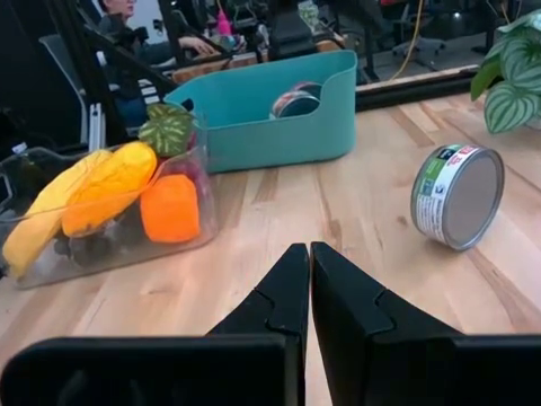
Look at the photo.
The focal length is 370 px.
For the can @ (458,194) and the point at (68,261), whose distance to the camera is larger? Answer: The point at (68,261).
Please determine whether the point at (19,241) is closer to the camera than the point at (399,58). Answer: Yes.
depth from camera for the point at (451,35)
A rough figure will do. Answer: Roughly 4314 mm.
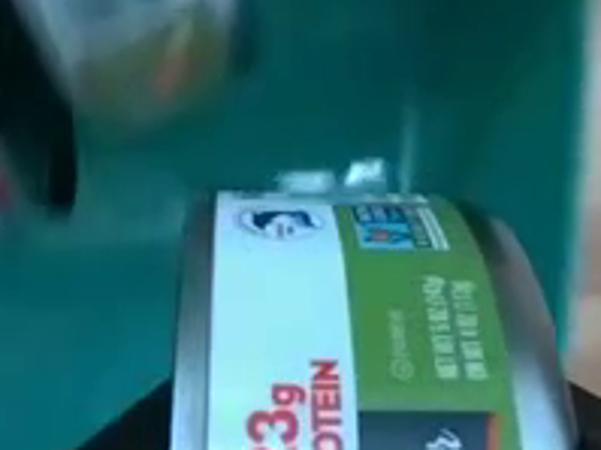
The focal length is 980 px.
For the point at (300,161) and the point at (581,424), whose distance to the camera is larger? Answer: The point at (300,161).
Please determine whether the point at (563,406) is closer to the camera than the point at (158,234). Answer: Yes.
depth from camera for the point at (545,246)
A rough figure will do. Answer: Roughly 208 mm.
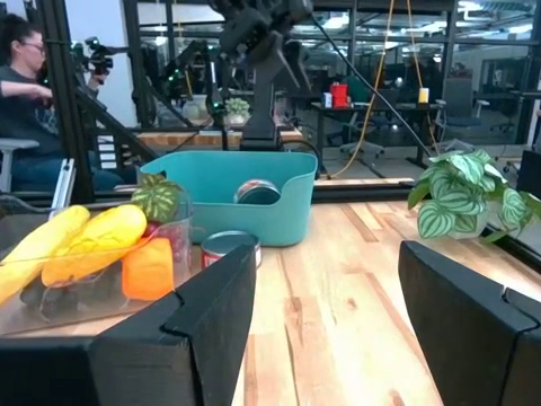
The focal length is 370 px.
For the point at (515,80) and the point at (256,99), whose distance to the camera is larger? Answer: The point at (515,80).
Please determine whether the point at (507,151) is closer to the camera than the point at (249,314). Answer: No.
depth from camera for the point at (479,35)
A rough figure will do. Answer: Roughly 4124 mm.
